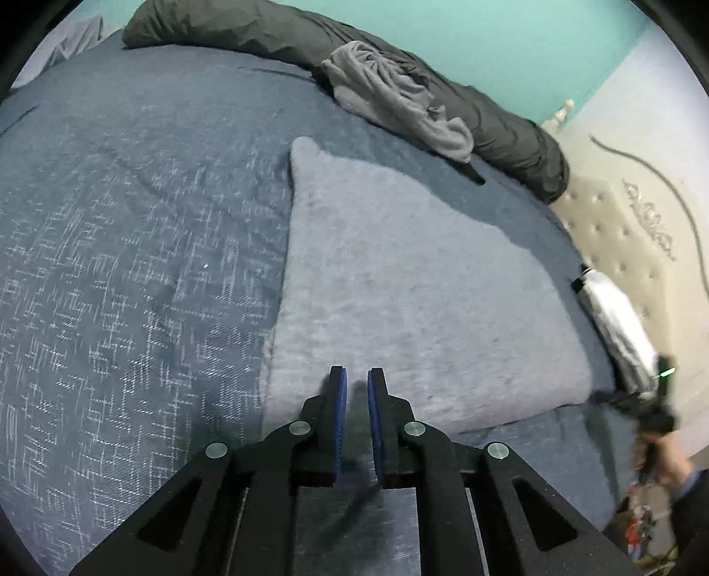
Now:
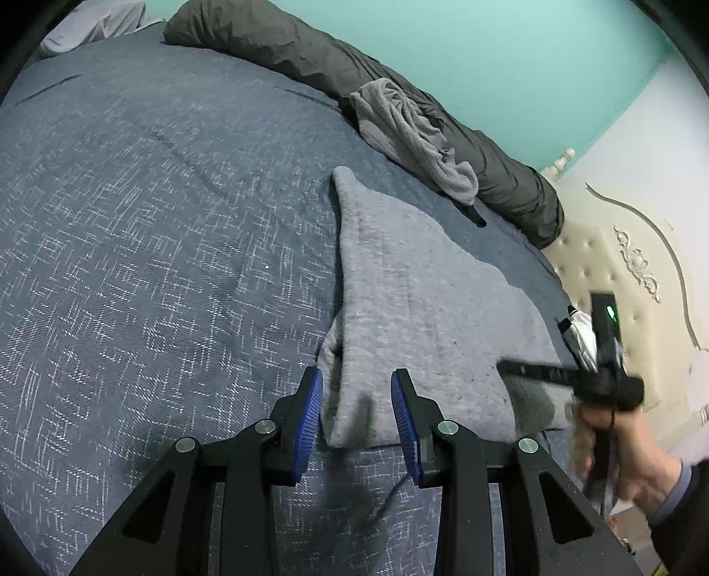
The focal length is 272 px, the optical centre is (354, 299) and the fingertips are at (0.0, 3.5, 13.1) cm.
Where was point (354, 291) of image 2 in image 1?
[290, 281]
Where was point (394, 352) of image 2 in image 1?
[337, 351]
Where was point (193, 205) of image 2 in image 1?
[132, 214]
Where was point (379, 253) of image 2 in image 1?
[333, 228]
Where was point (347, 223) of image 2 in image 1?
[296, 200]
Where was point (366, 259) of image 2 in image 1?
[314, 238]
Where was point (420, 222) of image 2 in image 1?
[400, 186]
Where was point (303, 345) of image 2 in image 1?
[249, 348]
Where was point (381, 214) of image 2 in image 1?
[342, 183]
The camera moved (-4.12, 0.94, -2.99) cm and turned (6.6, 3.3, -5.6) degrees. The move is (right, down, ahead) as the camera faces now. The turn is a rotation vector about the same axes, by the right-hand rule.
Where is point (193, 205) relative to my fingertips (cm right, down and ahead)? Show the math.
In image 1: (132, 214)
Lens distortion: too large to triangulate
Estimated depth: about 17.0 cm
Right of the camera: about -12.1 cm
Down from the camera: about -7.1 cm
Offset = (right, down, depth) - fingertips = (-12.1, -7.1, 17.0) - (0.0, 3.5, 13.1) = (-12.1, -10.6, 3.9) cm
Between the fingers? no
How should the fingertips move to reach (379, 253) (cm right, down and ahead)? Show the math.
In image 1: (333, 228)
Lens distortion: small
Corrected for the turn = (333, 228) rotated by (-6.6, -3.3, 5.6) degrees = (323, 258)
Shift in x = 323 - 379 = -56 px
Pixels from centre = 323 - 354 = -31 px
Depth = (focal length * move right - pixels from centre * move ahead) / shift = (272 * (-4.12) - (-31) * (-2.99)) / (-56) = (-1120.64 - 92.69) / (-56) = -1213.33 / (-56) = 21.7 cm
Right of the camera = (x - centre x) * depth / focal length = (379 - 354) * 21.7 / 272 = 2.0 cm
Down from the camera = (y - centre y) * depth / focal length = (253 - 299) * 21.7 / 272 = -3.7 cm
Offset = (right, down, depth) - fingertips = (2.0, -3.7, 21.7) - (0.0, 3.5, 13.1) = (2.0, -7.2, 8.6) cm
Between the fingers? no
